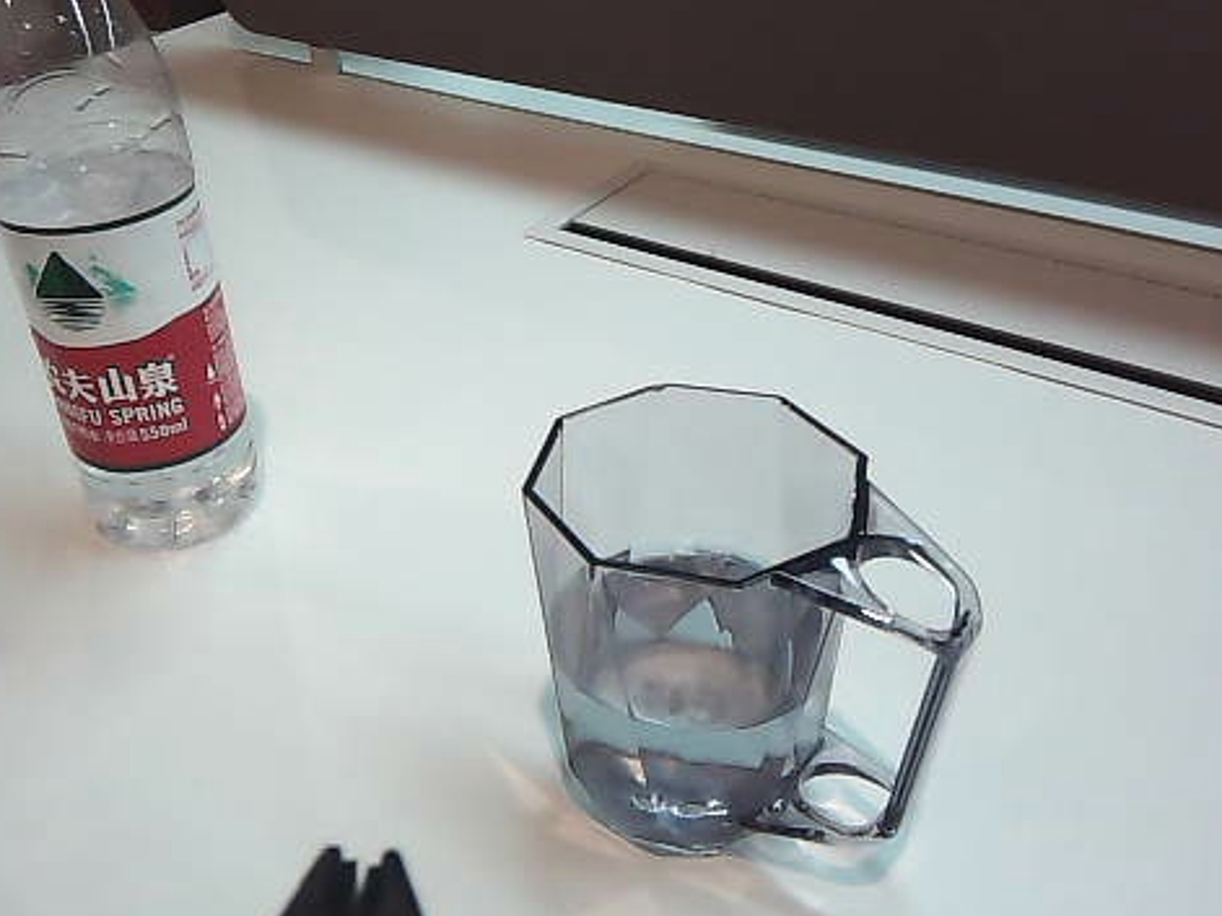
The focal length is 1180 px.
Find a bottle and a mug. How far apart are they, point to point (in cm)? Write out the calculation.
Bottle: pixel (73, 110), depth ≈ 34.4 cm
Mug: pixel (706, 522), depth ≈ 32.9 cm
Offset across the image ≈ 21.7 cm
Depth offset = 34.4 - 32.9 = 1.5 cm
Distance = sqrt(offset across the image^2 + depth offset^2) = sqrt(21.7^2 + 1.5^2) = 21.8 cm
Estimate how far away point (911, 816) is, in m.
0.320
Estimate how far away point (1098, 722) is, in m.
0.343
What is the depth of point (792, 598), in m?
0.253
